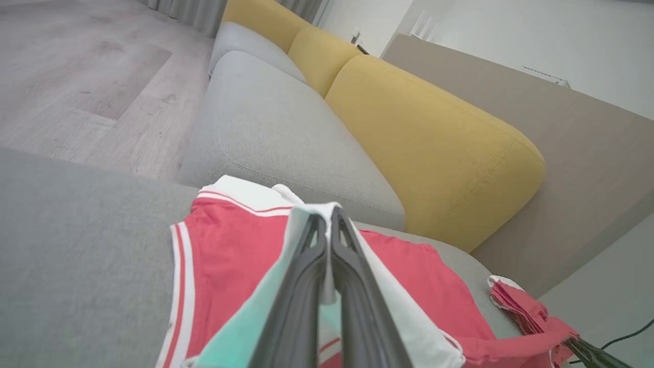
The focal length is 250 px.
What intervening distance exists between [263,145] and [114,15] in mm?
2302

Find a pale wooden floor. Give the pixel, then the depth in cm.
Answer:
(76, 76), 96.3 cm

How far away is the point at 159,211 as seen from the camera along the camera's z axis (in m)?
0.243

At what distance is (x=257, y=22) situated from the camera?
2235 millimetres

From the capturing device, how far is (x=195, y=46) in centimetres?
220.8

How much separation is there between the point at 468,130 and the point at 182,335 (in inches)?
31.46

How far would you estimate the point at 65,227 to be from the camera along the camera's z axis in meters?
0.181

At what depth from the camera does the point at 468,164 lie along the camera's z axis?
0.681 m

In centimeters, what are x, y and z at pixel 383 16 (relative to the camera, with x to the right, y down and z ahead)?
(41.3, -130.0, 177.4)

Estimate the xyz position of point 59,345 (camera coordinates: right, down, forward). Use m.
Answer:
(-0.148, 0.084, 0.127)

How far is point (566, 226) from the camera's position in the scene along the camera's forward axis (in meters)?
0.699

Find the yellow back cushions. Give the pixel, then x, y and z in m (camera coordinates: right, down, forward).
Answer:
(434, 138), at (0.341, -0.181, 0.790)

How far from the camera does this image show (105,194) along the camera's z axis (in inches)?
8.99

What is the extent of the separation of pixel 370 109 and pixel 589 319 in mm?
1086

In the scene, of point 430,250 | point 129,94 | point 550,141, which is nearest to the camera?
point 430,250

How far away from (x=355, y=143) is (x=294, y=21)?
1.994 metres

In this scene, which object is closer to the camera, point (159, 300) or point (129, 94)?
point (159, 300)

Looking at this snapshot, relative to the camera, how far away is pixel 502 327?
1.280 feet

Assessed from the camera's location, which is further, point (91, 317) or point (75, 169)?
point (75, 169)
